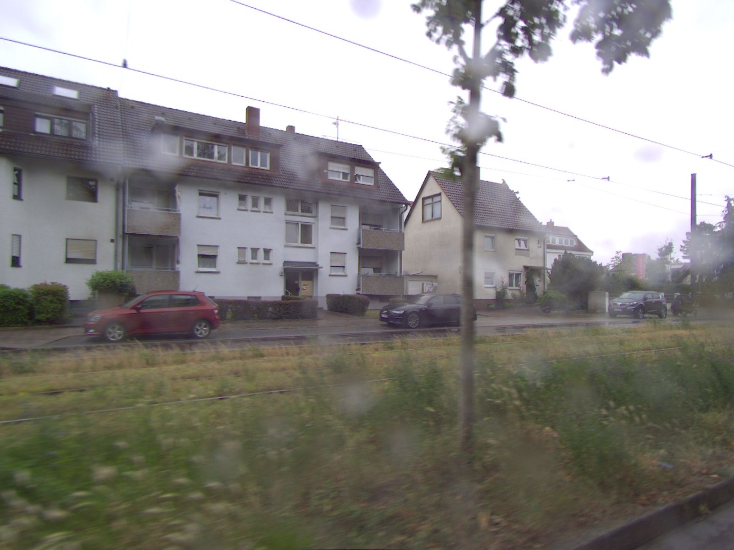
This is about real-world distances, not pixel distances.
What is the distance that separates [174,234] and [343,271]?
9933 mm

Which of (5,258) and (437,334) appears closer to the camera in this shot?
(437,334)

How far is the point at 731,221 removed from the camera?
151 ft

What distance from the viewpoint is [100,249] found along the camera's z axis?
68.4 feet

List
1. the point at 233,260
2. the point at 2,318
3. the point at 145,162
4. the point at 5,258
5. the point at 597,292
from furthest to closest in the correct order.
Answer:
the point at 597,292 → the point at 233,260 → the point at 145,162 → the point at 5,258 → the point at 2,318

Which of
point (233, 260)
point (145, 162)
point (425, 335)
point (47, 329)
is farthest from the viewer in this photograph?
point (233, 260)

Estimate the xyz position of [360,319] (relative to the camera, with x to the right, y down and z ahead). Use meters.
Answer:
(-0.27, 1.86, 19.68)

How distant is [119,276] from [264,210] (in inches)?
380

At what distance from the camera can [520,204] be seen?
128 ft

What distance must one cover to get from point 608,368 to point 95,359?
869cm

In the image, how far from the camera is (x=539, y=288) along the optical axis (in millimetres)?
37187

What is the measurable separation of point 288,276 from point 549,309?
17.1 meters

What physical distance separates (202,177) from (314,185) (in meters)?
6.23

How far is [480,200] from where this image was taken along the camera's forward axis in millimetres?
36645

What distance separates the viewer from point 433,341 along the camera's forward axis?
12.4m

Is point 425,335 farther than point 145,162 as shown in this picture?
No

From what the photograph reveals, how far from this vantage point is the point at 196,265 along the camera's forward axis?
2322cm

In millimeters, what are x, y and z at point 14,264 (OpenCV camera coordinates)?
(-14918, -439, 18889)

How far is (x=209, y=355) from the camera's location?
9.42m

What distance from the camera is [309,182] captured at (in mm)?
26245

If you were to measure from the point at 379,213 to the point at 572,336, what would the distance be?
18534 millimetres

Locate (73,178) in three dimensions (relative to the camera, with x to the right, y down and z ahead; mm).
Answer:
(-15245, -4823, 23204)

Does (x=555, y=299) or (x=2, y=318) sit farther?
(x=555, y=299)
